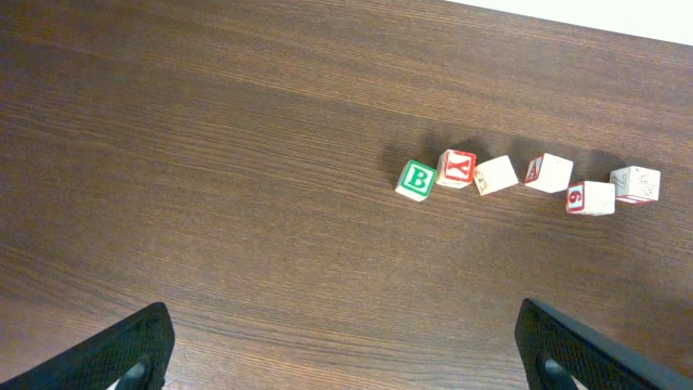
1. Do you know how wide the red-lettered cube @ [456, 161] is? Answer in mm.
Around 36 mm, I'd say.
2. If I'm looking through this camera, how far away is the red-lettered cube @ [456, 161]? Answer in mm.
Around 352 mm.
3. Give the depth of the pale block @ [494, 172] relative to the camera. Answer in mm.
Close to 352 mm.
